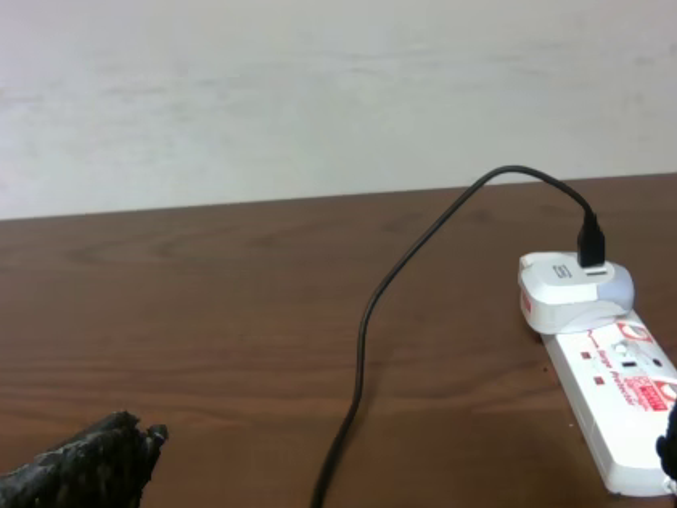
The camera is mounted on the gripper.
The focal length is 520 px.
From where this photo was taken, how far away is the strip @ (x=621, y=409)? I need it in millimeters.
271 mm
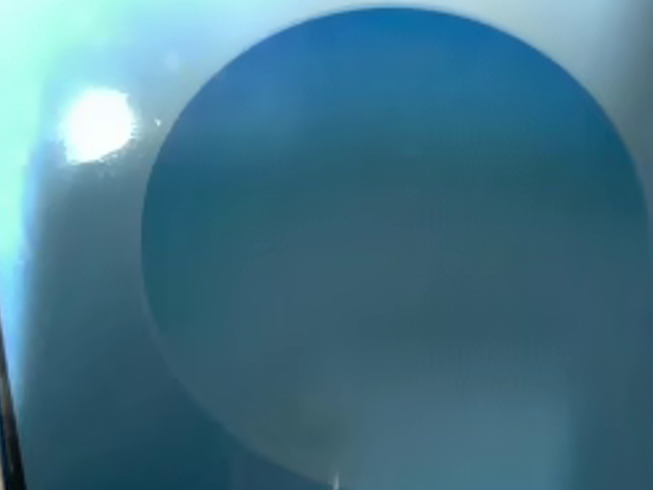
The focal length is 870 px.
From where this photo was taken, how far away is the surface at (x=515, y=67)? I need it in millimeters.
70 mm
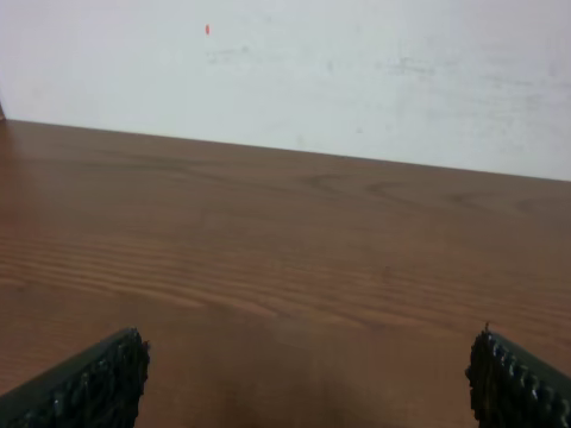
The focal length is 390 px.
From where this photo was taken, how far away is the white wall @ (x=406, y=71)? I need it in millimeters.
546 mm
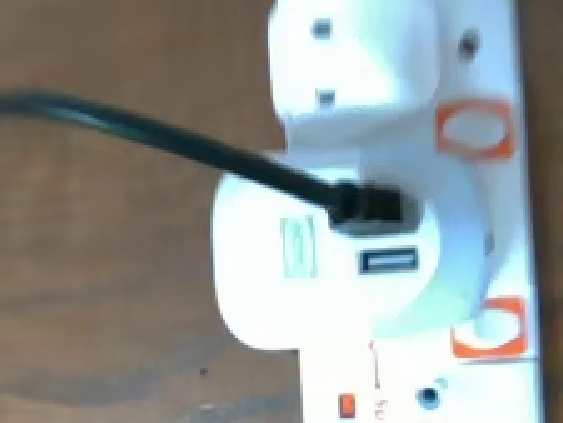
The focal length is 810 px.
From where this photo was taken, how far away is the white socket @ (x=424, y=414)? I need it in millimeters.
224 mm
